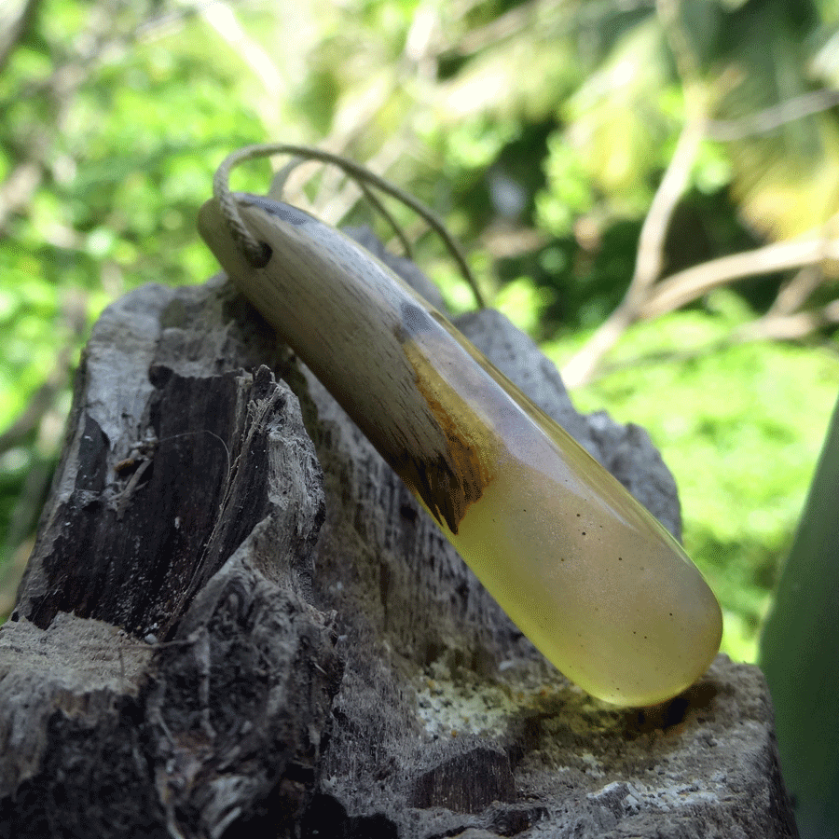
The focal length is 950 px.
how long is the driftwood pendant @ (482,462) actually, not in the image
5 cm

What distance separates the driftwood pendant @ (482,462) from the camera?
7 cm

